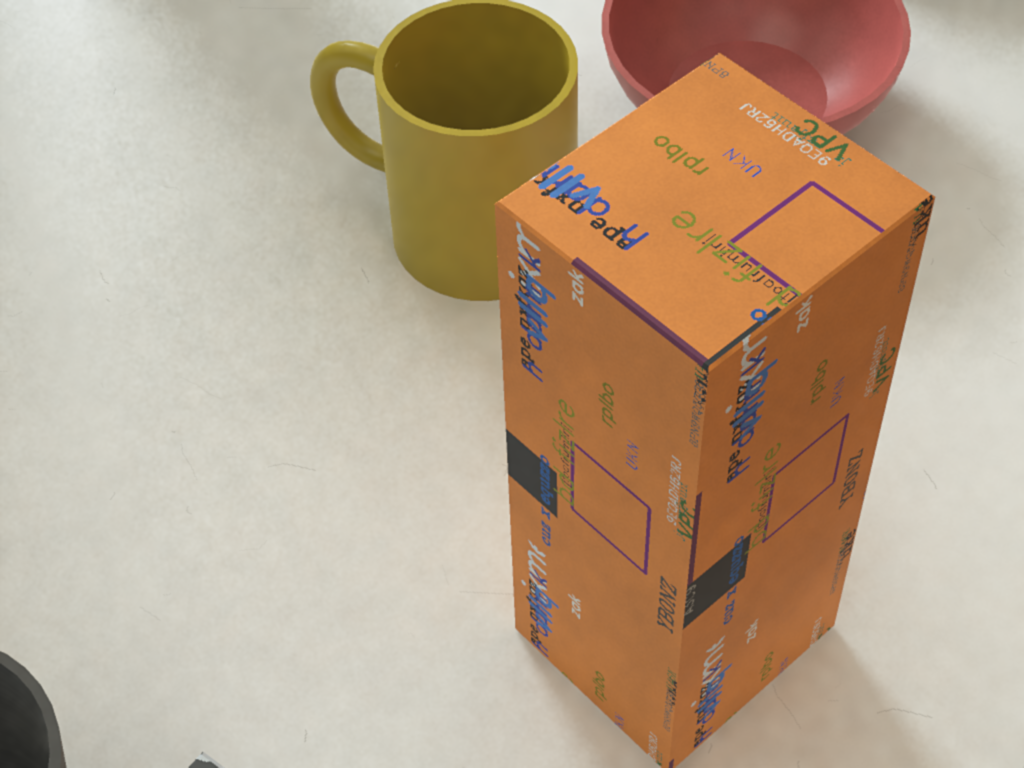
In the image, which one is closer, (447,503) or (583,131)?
(447,503)

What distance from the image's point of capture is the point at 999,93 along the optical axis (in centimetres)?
72.4

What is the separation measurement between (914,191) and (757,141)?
0.040 m

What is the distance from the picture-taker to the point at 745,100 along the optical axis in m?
0.434

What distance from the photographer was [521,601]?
554 mm

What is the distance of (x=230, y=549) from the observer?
596 millimetres

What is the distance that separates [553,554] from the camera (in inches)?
20.13

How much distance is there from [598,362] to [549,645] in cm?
16.3

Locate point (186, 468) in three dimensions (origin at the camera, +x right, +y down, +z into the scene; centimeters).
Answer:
(-11.5, 3.0, 61.7)

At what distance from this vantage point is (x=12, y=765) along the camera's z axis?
509 millimetres

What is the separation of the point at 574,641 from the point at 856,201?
18.6 centimetres

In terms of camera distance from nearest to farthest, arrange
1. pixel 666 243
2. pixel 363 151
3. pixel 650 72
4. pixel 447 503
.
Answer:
pixel 666 243, pixel 447 503, pixel 363 151, pixel 650 72

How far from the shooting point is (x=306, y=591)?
23.03 inches

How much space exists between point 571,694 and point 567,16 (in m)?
0.329

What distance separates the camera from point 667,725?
1.699ft

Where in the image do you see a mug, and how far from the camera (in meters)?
(460,89), 0.668 meters

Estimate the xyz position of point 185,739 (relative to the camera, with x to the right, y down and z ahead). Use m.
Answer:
(-0.103, 0.112, 0.553)

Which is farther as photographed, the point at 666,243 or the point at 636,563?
the point at 636,563

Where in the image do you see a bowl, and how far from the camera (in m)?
(768, 44), 0.740 m
